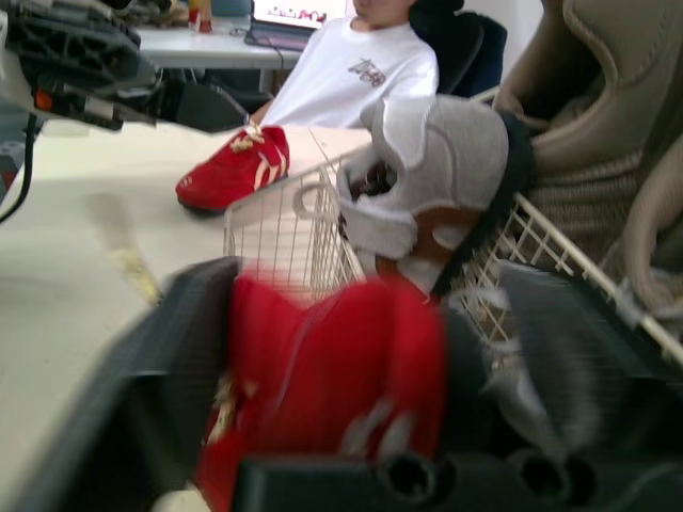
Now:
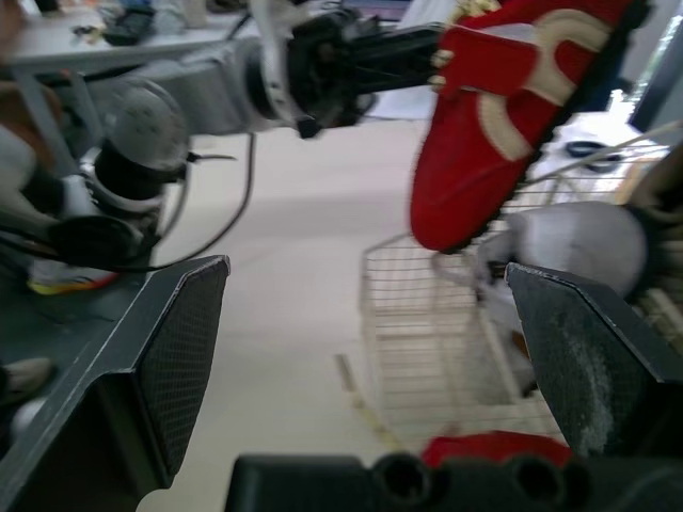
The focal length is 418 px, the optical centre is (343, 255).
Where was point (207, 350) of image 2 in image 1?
on the gripper
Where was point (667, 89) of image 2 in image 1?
hidden
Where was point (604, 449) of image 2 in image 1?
on the gripper
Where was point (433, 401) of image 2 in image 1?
hidden
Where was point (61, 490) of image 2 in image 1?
on the gripper
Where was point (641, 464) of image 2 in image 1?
on the gripper
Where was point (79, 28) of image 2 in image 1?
out of view
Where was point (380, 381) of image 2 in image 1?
hidden
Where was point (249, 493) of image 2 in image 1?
on the gripper
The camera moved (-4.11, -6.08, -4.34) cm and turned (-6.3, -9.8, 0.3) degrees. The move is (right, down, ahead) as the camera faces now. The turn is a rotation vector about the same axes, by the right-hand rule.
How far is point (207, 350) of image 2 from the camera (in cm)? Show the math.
Same point in image 1: it moves with the camera, so can't triangulate
Depth: about 8.6 cm
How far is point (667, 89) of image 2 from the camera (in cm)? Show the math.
Same point in image 1: hidden, so can't triangulate
Depth: about 83.5 cm
